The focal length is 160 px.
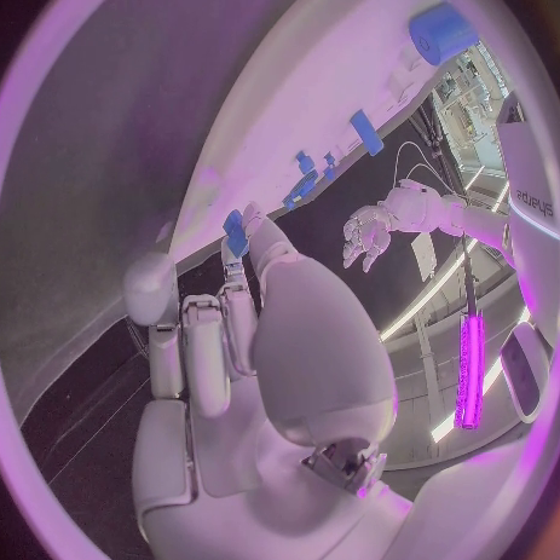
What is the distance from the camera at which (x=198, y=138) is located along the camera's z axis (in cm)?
6.2

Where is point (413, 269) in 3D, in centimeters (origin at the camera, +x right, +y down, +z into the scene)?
(102.9, -6.4, 101.7)

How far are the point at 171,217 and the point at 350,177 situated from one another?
3.086 ft

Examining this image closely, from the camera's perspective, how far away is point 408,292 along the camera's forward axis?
3.503 feet

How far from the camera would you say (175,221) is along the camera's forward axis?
4.15 inches

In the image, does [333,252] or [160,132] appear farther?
[333,252]

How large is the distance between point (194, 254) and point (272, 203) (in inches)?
5.66

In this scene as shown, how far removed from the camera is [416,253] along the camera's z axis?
97.7 centimetres

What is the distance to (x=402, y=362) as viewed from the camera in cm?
205.7

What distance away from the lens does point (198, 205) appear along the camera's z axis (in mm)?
104

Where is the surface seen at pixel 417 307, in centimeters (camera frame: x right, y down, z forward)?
(198.6, 32.4, 184.9)

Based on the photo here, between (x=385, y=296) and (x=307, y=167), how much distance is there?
1287 millimetres

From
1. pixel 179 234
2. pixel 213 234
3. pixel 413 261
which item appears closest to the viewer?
pixel 179 234

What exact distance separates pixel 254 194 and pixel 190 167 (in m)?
0.091

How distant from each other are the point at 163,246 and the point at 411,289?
58.69 inches

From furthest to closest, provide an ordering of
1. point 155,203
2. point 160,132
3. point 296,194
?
point 296,194, point 155,203, point 160,132

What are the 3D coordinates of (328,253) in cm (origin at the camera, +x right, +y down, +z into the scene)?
(33.8, -14.8, 110.2)

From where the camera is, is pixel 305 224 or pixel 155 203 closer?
pixel 155 203

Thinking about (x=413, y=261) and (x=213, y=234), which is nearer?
(x=213, y=234)

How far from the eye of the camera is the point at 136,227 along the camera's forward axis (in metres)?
0.075

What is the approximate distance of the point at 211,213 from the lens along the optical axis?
13.1cm

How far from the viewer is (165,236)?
110mm

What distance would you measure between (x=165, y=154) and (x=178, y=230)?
66 millimetres
